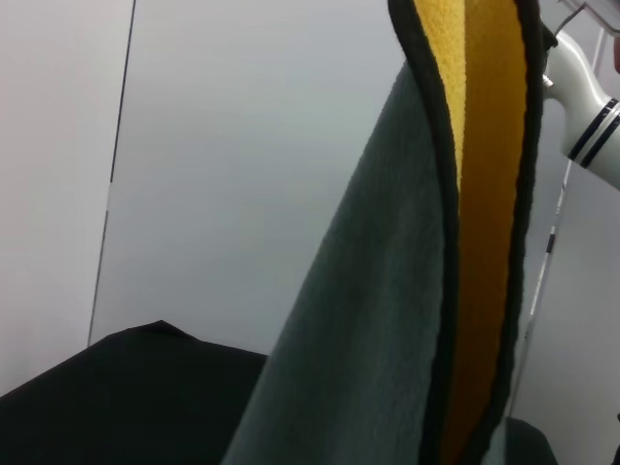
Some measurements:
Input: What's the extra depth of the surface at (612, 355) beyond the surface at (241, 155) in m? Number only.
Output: 0.458
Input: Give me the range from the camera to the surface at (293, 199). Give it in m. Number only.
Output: 0.826
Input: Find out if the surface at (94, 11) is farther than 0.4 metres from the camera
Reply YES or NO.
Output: YES.
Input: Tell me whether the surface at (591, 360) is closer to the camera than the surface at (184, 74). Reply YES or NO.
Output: NO.
